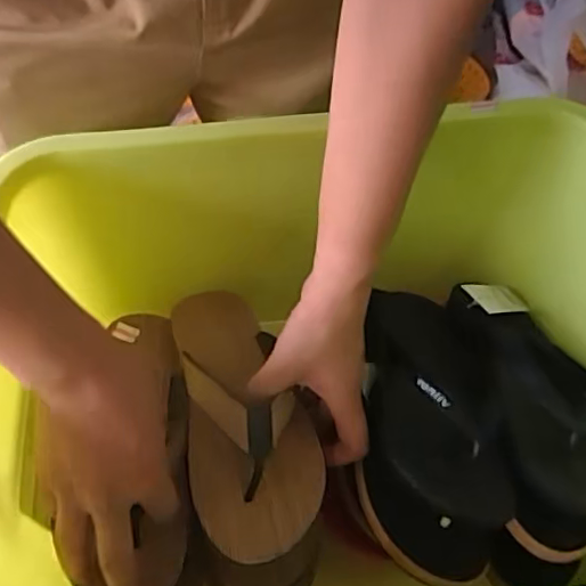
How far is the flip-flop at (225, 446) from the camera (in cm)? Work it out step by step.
Opposite edges: (234, 293), (265, 562)
True size ≈ 21.8 cm
Size in pixels = √((265 - 234)² + (562 - 293)²) = 271 px
Focal length ≈ 640 px
Depth = focal length · true size / size in pixels = 640 · 21.8 / 271 = 51.5 cm
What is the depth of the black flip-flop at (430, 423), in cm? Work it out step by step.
Opposite edges: (390, 291), (451, 518)
True size ≈ 19.3 cm
Size in pixels = √((451 - 390)² + (518 - 291)²) = 235 px
Depth = focal length · true size / size in pixels = 640 · 19.3 / 235 = 52.6 cm
